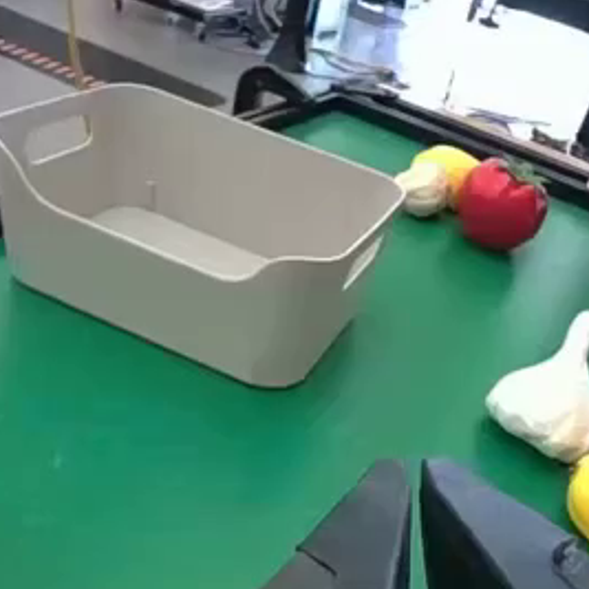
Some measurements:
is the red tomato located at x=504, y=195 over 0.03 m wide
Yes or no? yes
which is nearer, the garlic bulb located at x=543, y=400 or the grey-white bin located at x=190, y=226 garlic bulb
